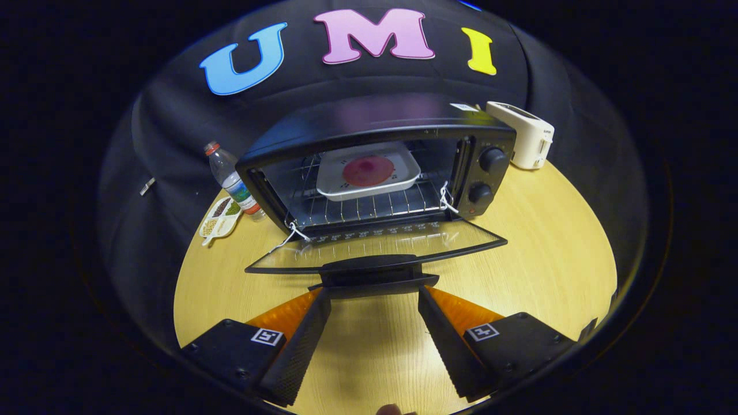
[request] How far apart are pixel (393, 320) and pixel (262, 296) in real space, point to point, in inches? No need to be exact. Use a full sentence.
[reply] The vector from pixel (393, 320) to pixel (262, 296) has a length of 8 inches.
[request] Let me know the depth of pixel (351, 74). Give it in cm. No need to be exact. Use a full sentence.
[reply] The estimated depth of pixel (351, 74) from the camera is 41 centimeters.
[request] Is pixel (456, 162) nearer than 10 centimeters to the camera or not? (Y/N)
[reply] N
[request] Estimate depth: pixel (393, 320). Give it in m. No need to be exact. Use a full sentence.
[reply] Pixel (393, 320) has a depth from the camera of 0.20 meters.
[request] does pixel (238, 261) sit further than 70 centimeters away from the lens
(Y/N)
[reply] N
